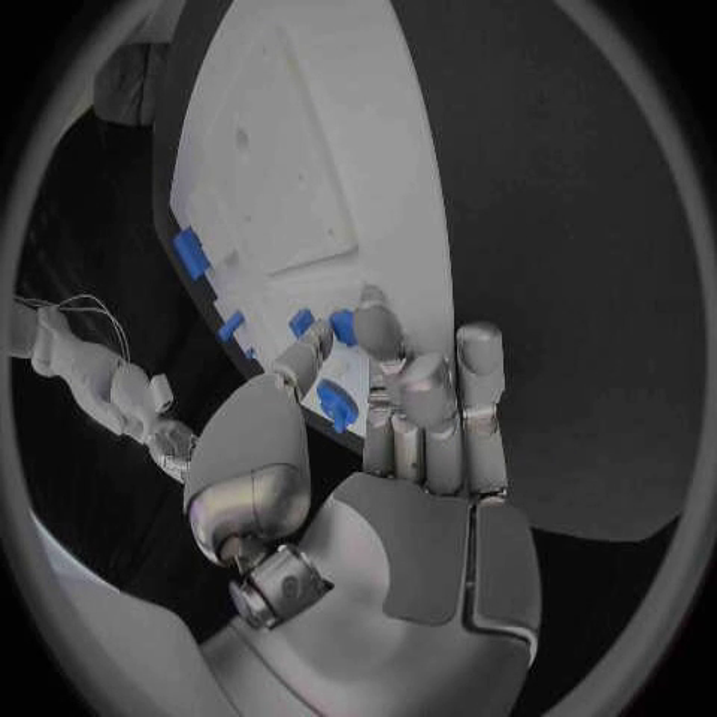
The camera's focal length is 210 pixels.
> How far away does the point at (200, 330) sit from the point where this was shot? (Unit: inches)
27.6 in, roughly.
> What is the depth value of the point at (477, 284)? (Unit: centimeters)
9.0 cm from the camera.
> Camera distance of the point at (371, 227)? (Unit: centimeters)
I'd say 9.9 cm.
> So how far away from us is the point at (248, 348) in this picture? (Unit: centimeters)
Depth: 34.8 cm.
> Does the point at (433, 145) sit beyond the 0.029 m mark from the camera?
Yes
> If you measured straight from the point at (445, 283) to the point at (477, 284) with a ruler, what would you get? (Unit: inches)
Just about 0.6 in.
